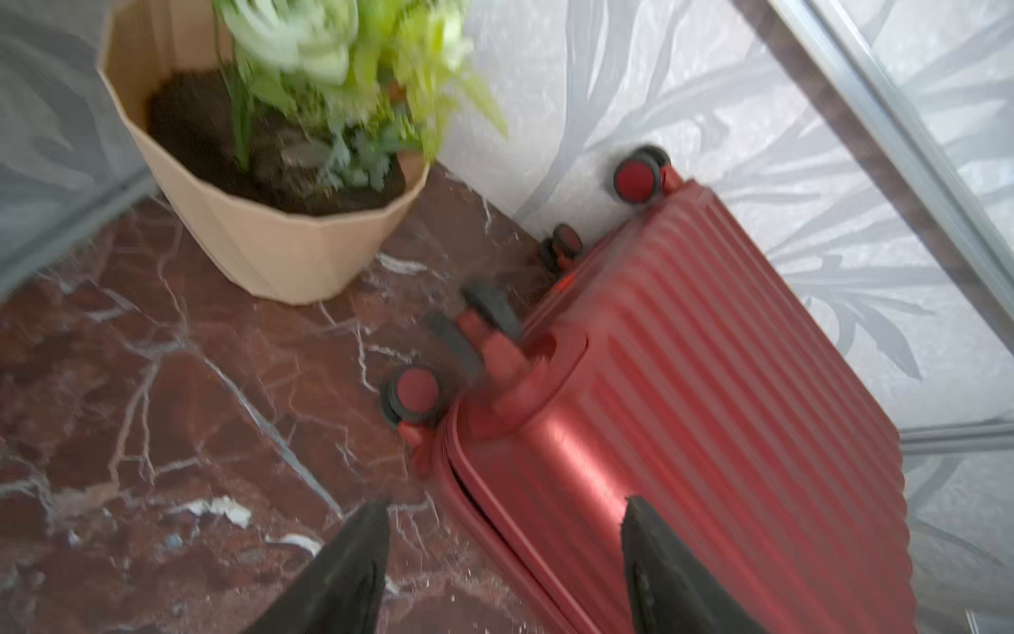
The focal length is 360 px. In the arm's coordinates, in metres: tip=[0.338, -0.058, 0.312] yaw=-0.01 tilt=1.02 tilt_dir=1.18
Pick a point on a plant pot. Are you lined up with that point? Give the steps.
Plant pot: at (263, 241)
Spot straight below the gripper: (335, 500)
Error right in the image ≈ -0.092 m
Error up in the image ≈ 0.149 m
Image right, in the arm's axes = (cos(yaw), sin(yaw)) = (cos(-0.01), sin(-0.01)) = (1.000, -0.010)
Image up, in the arm's axes = (-sin(yaw), cos(yaw)) = (0.010, 1.000)
Move = error right × image right + error up × image up = -0.092 × (1.000, -0.010) + 0.149 × (0.010, 1.000) = (-0.091, 0.150) m
Target = tip + move = (0.338, -0.058) + (-0.091, 0.150) = (0.247, 0.092) m
Length of the move = √((-0.091)² + 0.150²) = 0.175 m
Lined up (within 0.02 m)? 0.175 ≥ 0.02, so no
